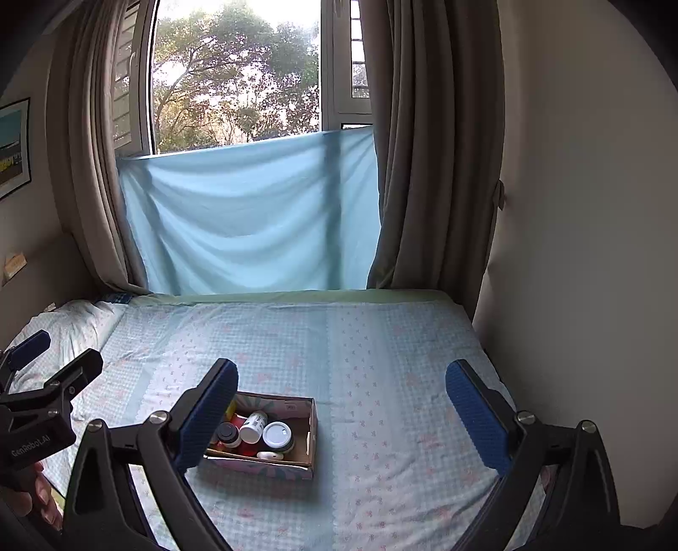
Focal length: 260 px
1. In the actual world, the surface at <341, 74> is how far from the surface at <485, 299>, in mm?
Approx. 1127 mm
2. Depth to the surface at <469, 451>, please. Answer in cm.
Approx. 50 cm
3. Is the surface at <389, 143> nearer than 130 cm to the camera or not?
Yes
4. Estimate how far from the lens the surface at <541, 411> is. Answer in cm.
Approx. 59 cm
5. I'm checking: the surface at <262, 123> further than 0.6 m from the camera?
Yes
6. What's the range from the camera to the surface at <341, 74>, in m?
Approx. 0.78 m
